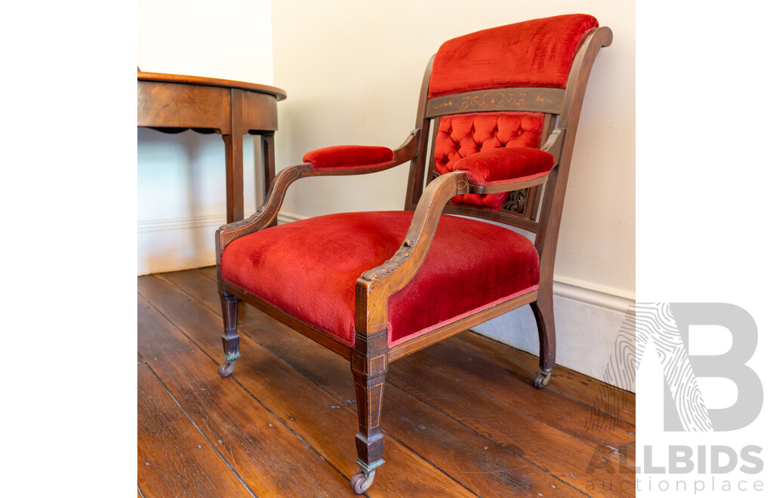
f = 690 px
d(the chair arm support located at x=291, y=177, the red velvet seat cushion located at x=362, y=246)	0.44 metres
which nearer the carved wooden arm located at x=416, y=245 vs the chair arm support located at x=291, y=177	The carved wooden arm
